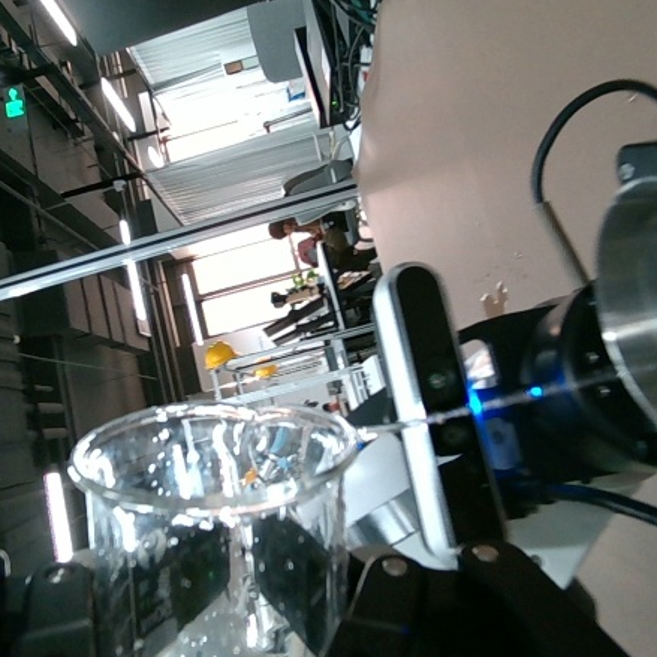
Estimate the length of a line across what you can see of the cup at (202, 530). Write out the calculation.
Physical size ≈ 4.8 cm
Endpoints: (90, 530), (344, 530)
Size in the image = 344 - 90 = 254 px
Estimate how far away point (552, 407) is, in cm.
18.6
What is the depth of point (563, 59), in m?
0.366
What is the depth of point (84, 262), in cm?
136.6
